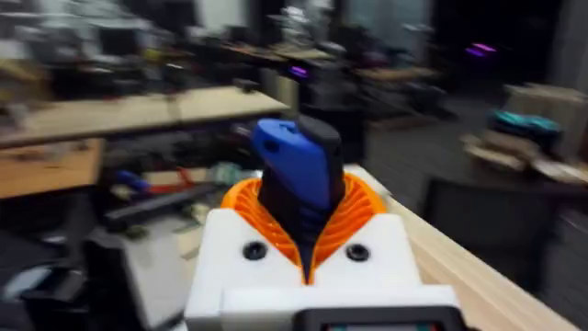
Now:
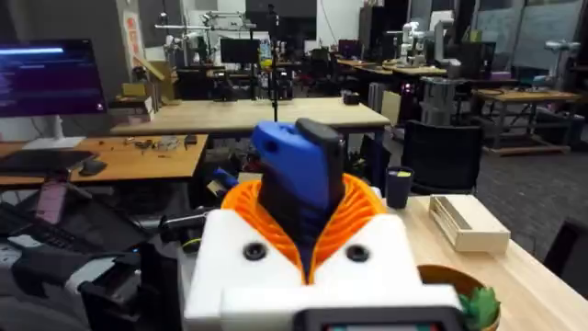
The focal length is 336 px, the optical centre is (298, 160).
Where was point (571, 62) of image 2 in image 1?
[428, 42]
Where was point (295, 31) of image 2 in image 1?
[176, 17]
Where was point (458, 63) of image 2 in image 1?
[338, 46]
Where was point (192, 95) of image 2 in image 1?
[67, 94]
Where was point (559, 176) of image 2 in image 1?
[428, 138]
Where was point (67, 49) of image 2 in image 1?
out of view
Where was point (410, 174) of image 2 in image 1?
hidden
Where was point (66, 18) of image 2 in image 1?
out of view
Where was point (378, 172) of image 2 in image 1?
hidden
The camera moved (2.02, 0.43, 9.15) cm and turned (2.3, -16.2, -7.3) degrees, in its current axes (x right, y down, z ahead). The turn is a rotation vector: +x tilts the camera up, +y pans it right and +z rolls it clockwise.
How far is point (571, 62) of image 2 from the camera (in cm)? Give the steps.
In image 1: (428, 42)
Lens distortion: small
With the camera's turn undone = (428, 42) rotated by (-2.3, 16.2, 7.3) degrees = (568, 64)
Disparity in x = 568 - 571 = -3 px, too small to triangulate
Estimated depth ≈ 353.2 cm
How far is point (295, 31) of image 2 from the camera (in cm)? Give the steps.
In image 1: (176, 17)
Lens distortion: small
With the camera's turn undone = (176, 17) rotated by (-2.3, 16.2, 7.3) degrees = (293, 32)
Disparity in x = 293 - 295 = -2 px, too small to triangulate
Estimated depth ≈ 523.1 cm
